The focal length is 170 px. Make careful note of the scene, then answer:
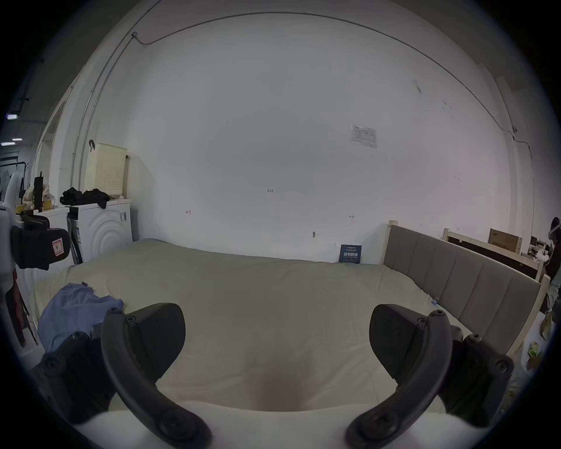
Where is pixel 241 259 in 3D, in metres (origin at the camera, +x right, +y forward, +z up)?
(-0.259, 1.055, -0.225)

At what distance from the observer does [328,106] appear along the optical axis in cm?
102.9

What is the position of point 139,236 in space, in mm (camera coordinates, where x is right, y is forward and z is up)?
(-1365, 1226, -109)

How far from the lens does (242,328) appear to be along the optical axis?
18.32 inches

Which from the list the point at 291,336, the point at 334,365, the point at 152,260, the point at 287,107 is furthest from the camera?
the point at 287,107

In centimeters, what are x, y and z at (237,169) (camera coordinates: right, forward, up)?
(-31.0, 112.5, 39.3)

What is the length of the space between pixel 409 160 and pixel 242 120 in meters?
1.40

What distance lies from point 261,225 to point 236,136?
68.5 centimetres

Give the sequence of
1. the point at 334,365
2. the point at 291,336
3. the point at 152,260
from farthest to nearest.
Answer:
1. the point at 152,260
2. the point at 291,336
3. the point at 334,365

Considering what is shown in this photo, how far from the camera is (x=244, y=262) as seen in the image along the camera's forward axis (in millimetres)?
1006

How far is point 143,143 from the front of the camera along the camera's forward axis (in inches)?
43.01

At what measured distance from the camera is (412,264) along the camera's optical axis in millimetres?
766

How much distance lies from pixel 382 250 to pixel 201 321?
1309 mm

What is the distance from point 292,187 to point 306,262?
20.81 inches

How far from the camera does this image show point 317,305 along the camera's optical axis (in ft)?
2.05

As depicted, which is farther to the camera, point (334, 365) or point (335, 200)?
point (335, 200)

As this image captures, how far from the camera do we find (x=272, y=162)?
3.651 ft

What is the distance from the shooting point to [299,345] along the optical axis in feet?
1.36

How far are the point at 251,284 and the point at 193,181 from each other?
0.90 metres

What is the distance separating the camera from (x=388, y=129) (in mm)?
1034

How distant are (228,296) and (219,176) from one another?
859 mm

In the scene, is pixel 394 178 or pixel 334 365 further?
pixel 394 178

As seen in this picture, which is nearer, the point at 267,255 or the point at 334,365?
the point at 334,365
